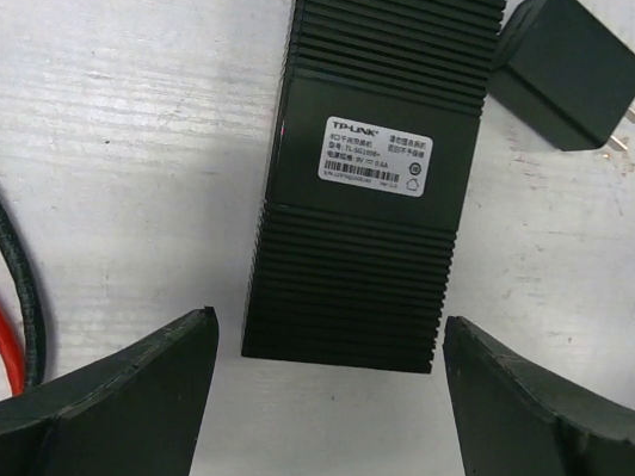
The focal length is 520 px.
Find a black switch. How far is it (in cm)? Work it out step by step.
Pixel: (369, 175)
Edges: (273, 147), (468, 179)
Size in pixels = √((468 − 273)² + (179 − 147)²) = 198 px
True size ≈ 6.6 cm
Distance from the camera = focal length × true size ÷ size in pixels = 520 × 6.6 ÷ 198 = 17.3 cm
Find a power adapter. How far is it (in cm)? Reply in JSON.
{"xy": [565, 73], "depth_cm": 17.5}
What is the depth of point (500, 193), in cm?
20.5
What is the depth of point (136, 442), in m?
0.096
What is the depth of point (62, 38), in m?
0.163
